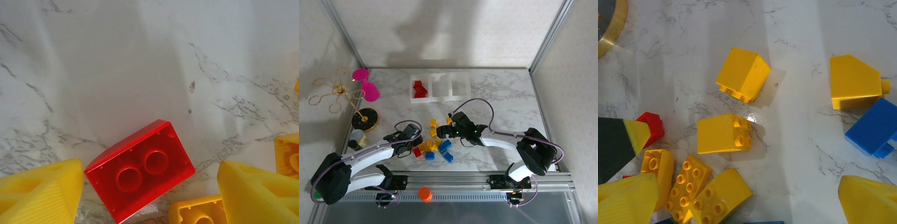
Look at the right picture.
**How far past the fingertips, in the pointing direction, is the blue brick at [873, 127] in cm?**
Depth-wise, along the approach, the blue brick at [873, 127] lies in front of the fingers by 2.8 cm.

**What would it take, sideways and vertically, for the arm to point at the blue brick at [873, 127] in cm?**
The planar move that aligns the end effector with the blue brick at [873, 127] is 7.5 cm to the right and 1.8 cm up.

